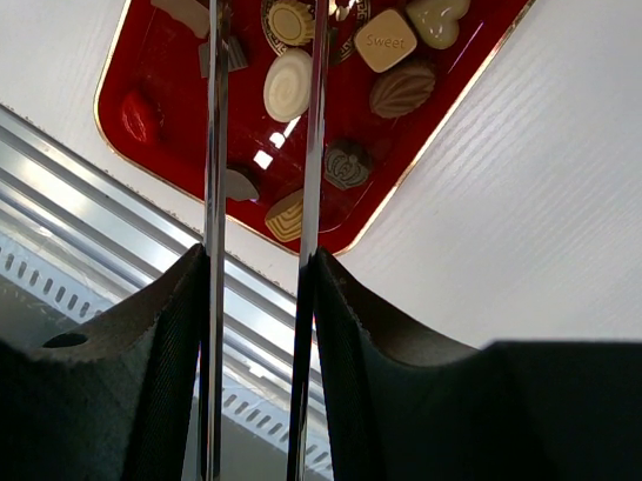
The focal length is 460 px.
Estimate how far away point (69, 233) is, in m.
0.32
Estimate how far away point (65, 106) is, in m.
0.28
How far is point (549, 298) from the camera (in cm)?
27.0
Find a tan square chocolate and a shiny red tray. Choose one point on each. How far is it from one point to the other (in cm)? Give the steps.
Tan square chocolate: pixel (385, 40), depth ≈ 21.8 cm
Shiny red tray: pixel (152, 60), depth ≈ 25.5 cm
Difference across the image ≈ 12.0 cm
Depth difference = 25.5 - 21.8 = 3.7 cm
Distance = √(difference across the image² + depth difference²) = √(12.0² + 3.7²) = 12.6 cm
